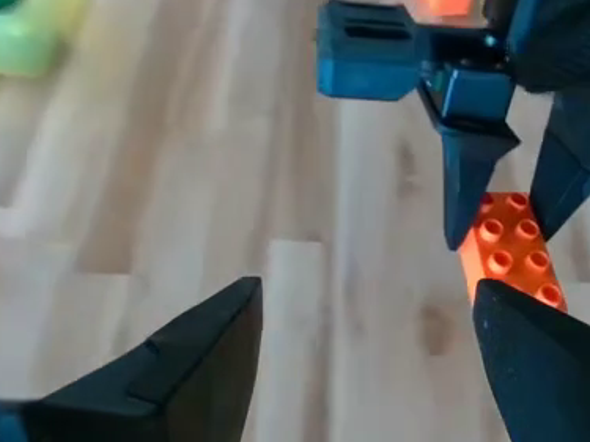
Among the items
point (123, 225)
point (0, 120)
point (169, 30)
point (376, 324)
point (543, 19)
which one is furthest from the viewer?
point (169, 30)

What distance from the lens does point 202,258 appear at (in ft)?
1.112

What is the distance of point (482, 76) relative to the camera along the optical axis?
0.175 metres

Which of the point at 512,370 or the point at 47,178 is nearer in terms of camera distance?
the point at 512,370

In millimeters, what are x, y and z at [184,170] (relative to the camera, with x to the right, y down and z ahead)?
(-78, -36, 371)

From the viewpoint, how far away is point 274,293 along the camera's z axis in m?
0.327

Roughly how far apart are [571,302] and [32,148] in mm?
390

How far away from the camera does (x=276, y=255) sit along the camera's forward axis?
0.340 m

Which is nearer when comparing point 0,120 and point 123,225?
point 123,225

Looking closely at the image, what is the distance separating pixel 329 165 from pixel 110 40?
21.9 centimetres

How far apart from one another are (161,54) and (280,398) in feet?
0.954

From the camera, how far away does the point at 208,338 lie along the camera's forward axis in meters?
0.076

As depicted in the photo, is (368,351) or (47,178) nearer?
(368,351)

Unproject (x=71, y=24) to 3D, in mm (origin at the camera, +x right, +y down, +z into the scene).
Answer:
(-185, -163, 433)

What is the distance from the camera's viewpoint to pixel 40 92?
40.7 cm

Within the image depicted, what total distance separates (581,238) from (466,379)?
0.441 ft

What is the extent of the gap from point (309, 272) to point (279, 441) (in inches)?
4.03

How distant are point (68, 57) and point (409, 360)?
1.162ft

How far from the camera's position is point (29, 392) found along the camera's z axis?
11.86 inches

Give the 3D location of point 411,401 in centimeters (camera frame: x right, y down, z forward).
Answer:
(6.8, 10.6, 29.5)

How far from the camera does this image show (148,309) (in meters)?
0.323

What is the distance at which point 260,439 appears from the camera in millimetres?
287

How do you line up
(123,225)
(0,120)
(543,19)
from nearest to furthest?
(543,19) → (123,225) → (0,120)
